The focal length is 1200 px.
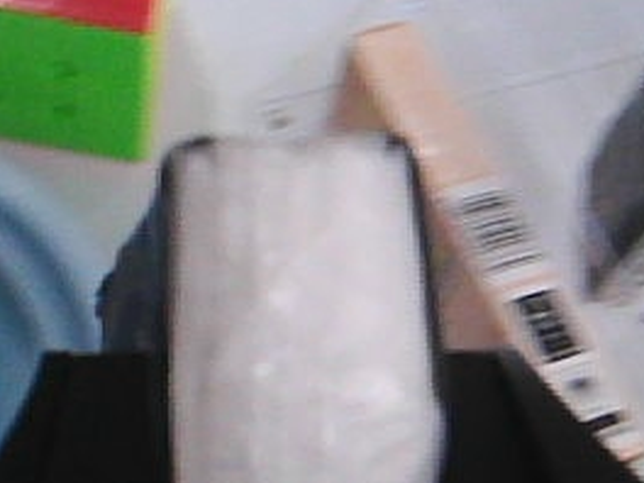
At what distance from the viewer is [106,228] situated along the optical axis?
1.433ft

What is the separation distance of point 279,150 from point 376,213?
0.40 inches

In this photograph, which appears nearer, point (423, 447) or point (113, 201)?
point (423, 447)

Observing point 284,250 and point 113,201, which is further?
point 113,201

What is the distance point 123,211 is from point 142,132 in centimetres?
3.1

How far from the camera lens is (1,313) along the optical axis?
250 mm

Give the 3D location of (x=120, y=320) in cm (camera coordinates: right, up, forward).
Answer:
(-3.6, -1.4, 21.6)

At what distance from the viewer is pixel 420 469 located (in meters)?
0.093

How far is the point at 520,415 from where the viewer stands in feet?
0.337

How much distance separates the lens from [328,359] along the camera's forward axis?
0.304 feet

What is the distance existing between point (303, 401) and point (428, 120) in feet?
0.970

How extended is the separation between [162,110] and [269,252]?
0.374 m

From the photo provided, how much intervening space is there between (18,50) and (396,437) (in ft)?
1.048

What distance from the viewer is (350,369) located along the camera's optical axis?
93 millimetres

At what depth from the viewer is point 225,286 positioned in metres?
0.095

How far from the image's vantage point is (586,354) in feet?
1.173

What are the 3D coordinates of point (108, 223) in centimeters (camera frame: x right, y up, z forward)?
(-7.8, 0.7, 43.8)

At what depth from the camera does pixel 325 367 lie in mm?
92

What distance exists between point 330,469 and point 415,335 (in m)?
0.013

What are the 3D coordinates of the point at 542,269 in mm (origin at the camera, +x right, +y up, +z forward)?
(66, -8, 365)

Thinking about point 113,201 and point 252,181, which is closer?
point 252,181
